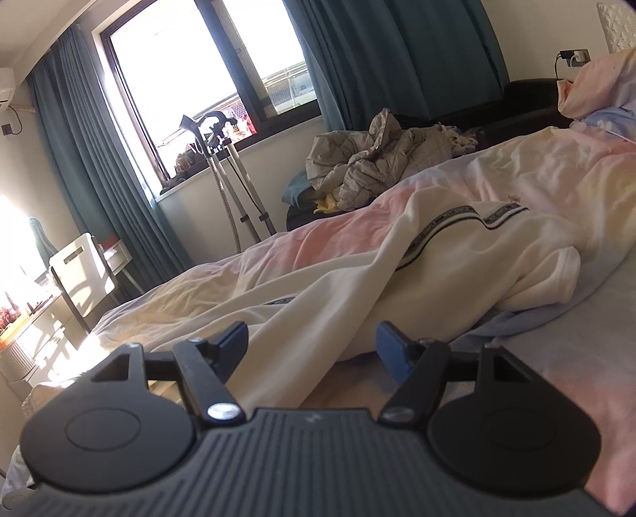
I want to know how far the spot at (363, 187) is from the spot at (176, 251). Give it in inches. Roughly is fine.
52 inches
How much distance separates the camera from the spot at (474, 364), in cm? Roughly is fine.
8 centimeters
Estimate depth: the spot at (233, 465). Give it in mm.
42 millimeters
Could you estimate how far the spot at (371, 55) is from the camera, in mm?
1322 millimeters
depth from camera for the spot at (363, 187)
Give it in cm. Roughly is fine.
114 centimeters
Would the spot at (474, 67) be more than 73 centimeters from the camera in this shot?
yes
